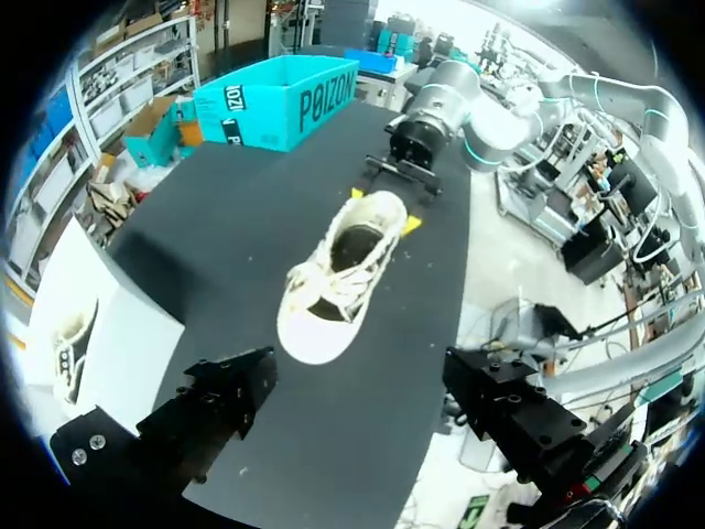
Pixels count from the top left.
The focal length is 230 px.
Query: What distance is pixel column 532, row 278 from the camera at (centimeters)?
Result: 140.5 cm.
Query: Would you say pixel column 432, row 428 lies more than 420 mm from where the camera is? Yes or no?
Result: No.
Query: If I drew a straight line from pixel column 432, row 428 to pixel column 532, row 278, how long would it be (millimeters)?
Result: 1685 mm.
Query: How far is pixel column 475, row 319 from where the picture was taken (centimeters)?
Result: 107.9 cm.
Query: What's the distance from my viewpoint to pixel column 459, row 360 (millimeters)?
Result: 91 mm.
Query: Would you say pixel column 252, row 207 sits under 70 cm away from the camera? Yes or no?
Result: Yes.
